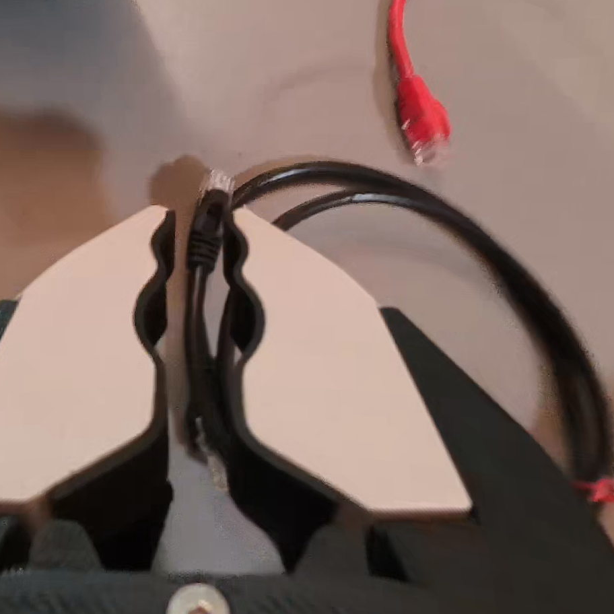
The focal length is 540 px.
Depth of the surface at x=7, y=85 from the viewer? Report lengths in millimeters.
Approx. 192 mm
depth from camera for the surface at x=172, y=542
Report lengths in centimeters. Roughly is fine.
Approx. 17 cm
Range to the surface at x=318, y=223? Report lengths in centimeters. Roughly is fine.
Approx. 21 cm
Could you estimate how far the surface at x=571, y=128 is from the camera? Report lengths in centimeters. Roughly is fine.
Approx. 25 cm
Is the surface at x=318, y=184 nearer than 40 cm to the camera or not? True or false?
True
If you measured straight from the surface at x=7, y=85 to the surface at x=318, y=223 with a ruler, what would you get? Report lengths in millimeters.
Approx. 137 mm
